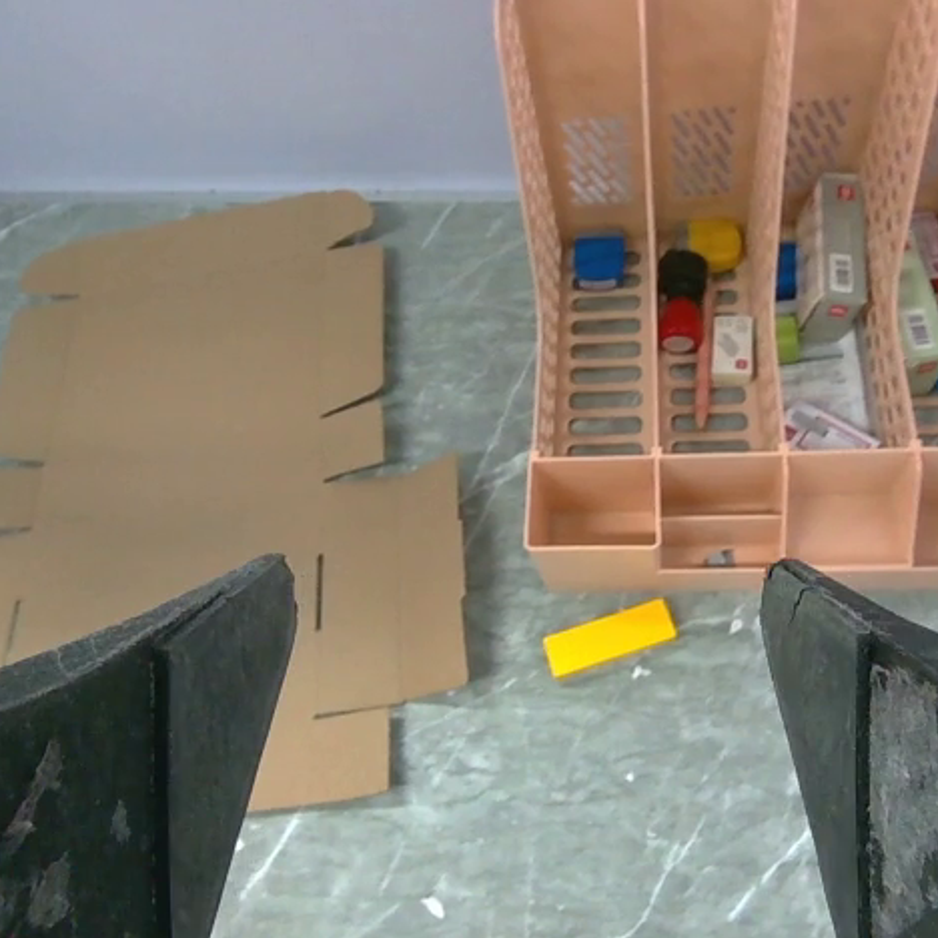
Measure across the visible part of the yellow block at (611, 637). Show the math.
Physical size ≈ 8.7 cm
Edges: (549, 658), (670, 618)
Size in the image = √((670 - 549)² + (658 - 618)²) = 127 px
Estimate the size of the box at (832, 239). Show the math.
Physical size ≈ 12.7 cm
Edges: (832, 175), (832, 341)
Size in the image = 341 - 175 = 166 px
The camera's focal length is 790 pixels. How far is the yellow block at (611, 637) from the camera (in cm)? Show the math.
Depth = focal length × physical size / size in the image = 790 × 8.7 / 127 = 54.1 cm
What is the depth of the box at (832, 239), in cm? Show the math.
Depth = focal length × physical size / size in the image = 790 × 12.7 / 166 = 60.4 cm
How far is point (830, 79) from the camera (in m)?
0.539
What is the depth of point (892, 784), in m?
0.091
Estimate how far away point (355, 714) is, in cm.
54.5
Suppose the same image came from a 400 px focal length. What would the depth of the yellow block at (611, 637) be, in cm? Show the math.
Depth = focal length × physical size / size in the image = 400 × 8.7 / 127 = 27.4 cm
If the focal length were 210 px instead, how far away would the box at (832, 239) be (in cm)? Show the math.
Depth = focal length × physical size / size in the image = 210 × 12.7 / 166 = 16.1 cm
